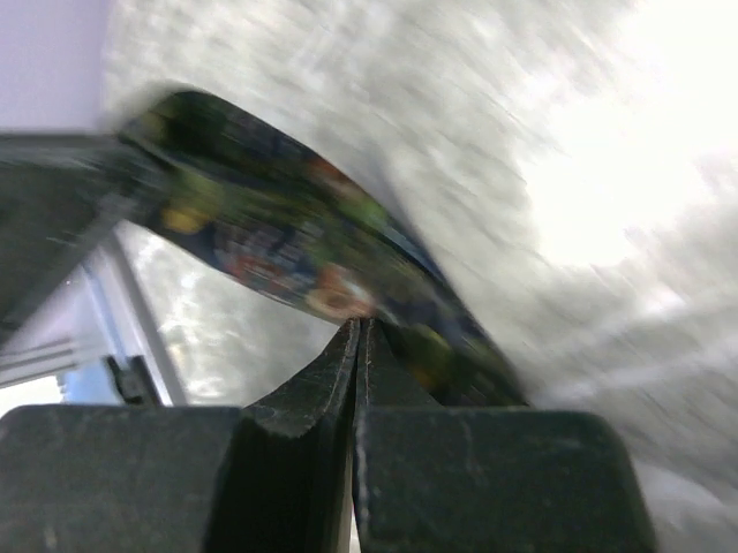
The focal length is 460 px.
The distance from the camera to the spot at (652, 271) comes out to 97 mm.
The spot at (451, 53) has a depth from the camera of 123 mm.
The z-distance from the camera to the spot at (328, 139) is 166 mm.
